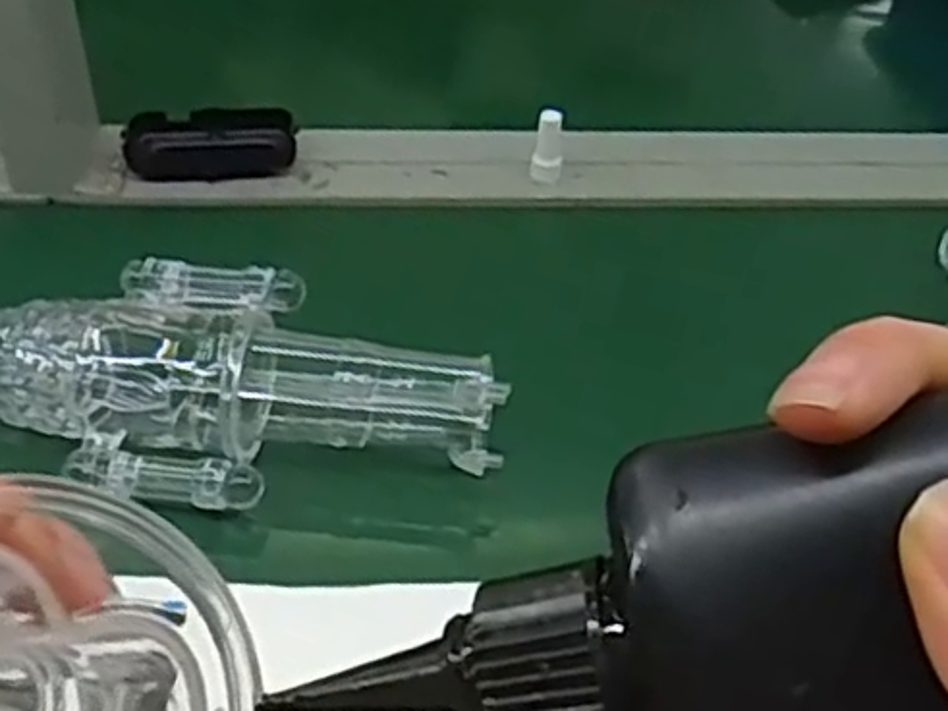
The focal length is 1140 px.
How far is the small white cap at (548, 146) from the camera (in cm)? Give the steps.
Endpoints: (556, 109), (542, 183)
True size ≈ 5.0 cm
Size in pixels = sqrt((556 - 542)^2 + (183 - 109)^2) = 75 px
Depth = focal length * true size / size in pixels = 1140 * 5.0 / 75 = 76.0 cm
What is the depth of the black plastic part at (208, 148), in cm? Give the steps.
Endpoints: (122, 146), (296, 144)
True size ≈ 11.8 cm
Size in pixels = sqrt((296 - 122)^2 + (146 - 144)^2) = 174 px
Depth = focal length * true size / size in pixels = 1140 * 11.8 / 174 = 77.3 cm
